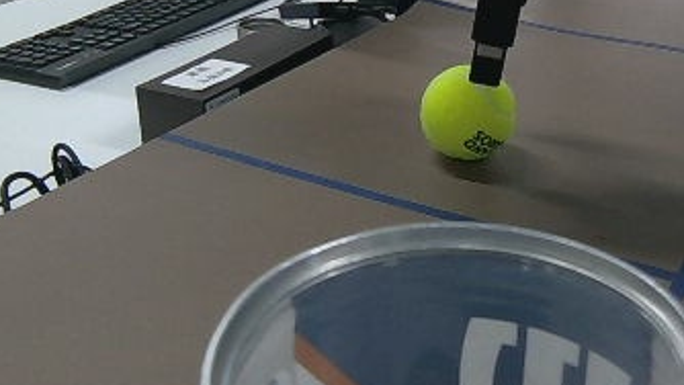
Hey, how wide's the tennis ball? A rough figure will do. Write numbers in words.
Sixty-nine millimetres.
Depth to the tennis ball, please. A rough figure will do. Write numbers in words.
Six hundred sixty-two millimetres.
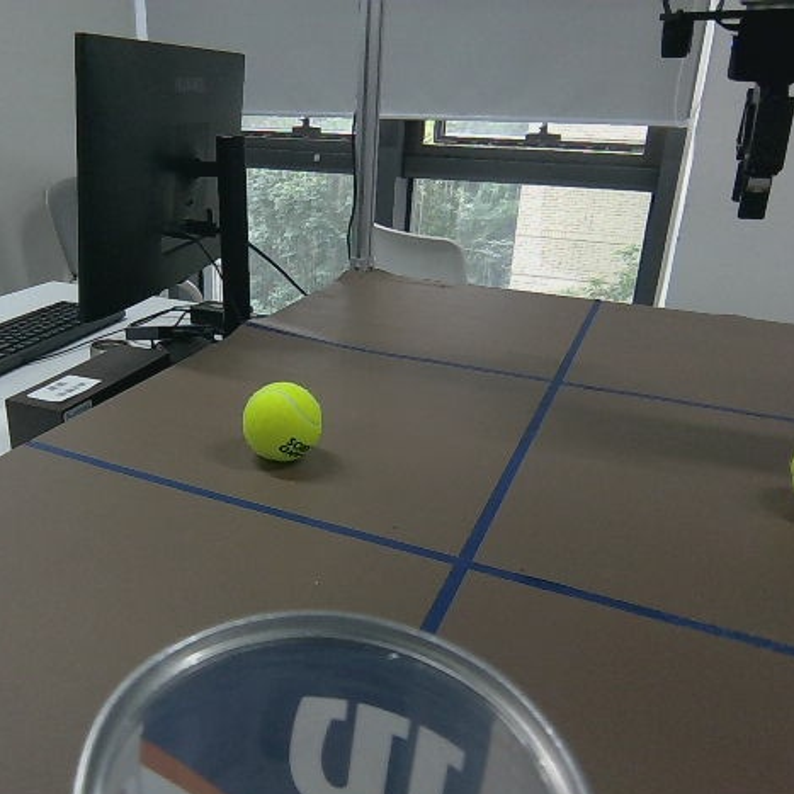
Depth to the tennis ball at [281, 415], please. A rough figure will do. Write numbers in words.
Six hundred fifty-eight millimetres.
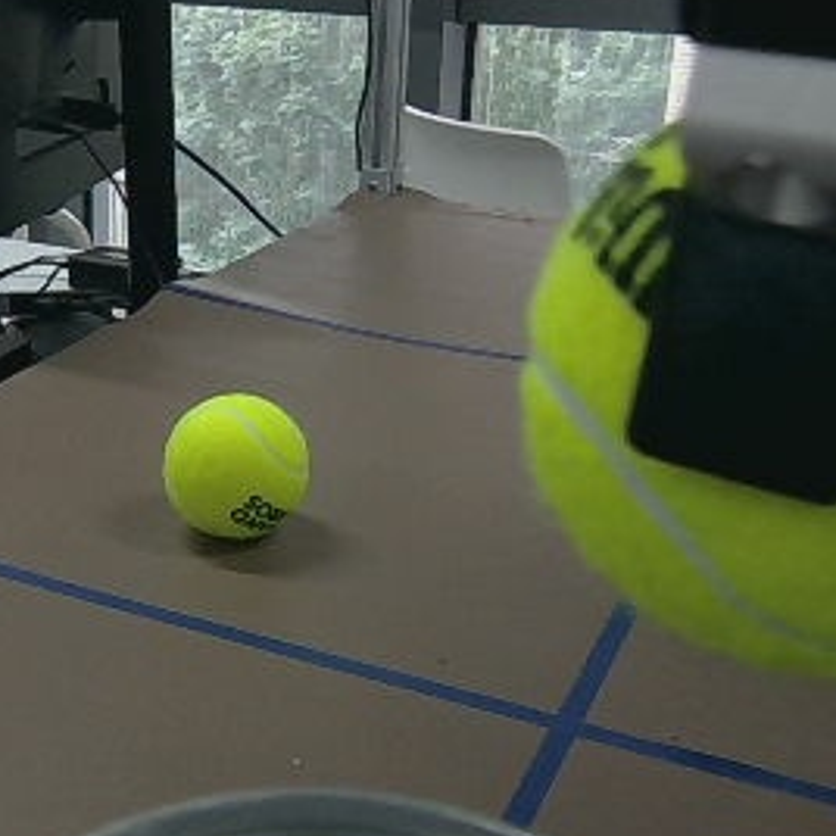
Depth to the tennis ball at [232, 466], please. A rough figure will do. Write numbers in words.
Six hundred sixty-two millimetres.
